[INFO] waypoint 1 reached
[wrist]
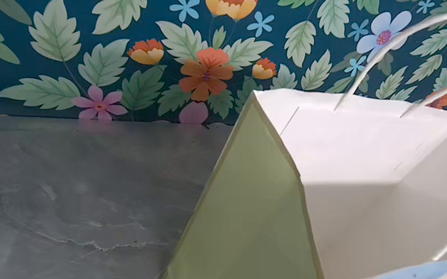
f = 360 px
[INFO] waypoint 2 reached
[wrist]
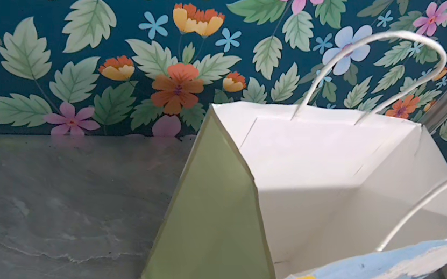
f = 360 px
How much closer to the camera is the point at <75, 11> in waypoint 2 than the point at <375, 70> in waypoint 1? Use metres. 0.158 m
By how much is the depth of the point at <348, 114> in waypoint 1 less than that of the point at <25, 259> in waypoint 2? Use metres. 0.167 m
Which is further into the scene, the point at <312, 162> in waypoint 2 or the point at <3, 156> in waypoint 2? the point at <3, 156> in waypoint 2
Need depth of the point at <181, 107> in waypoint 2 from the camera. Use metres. 0.554 m
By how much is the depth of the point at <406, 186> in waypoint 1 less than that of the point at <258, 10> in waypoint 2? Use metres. 0.157 m
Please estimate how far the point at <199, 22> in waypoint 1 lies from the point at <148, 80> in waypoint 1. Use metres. 0.097 m
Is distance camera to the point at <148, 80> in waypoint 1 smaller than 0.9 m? yes
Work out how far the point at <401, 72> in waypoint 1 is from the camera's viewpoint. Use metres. 0.595 m
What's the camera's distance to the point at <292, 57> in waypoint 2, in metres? 0.545 m
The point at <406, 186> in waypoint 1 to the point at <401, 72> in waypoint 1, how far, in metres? 0.344 m
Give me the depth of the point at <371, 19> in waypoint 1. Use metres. 0.497 m
